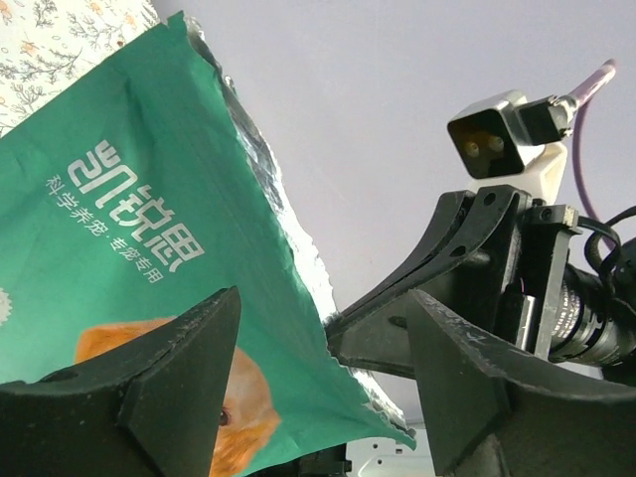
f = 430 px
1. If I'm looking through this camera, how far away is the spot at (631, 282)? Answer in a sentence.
The spot at (631, 282) has a depth from the camera of 22.3 cm.
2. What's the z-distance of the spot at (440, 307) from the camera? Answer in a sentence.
In this image, the depth of the spot at (440, 307) is roughly 12.1 cm.
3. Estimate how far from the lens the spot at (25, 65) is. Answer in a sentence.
The estimated depth of the spot at (25, 65) from the camera is 48.5 cm.
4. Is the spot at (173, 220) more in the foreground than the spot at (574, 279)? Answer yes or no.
Yes
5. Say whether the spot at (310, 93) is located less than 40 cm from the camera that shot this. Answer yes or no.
No
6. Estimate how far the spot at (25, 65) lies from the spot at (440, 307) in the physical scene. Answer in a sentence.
The segment joining the spot at (440, 307) and the spot at (25, 65) has a length of 55.8 cm.
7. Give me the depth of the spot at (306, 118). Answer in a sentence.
In this image, the depth of the spot at (306, 118) is roughly 72.7 cm.
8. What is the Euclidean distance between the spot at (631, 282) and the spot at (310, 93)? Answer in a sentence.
The 3D distance between the spot at (631, 282) and the spot at (310, 93) comes to 58.0 cm.
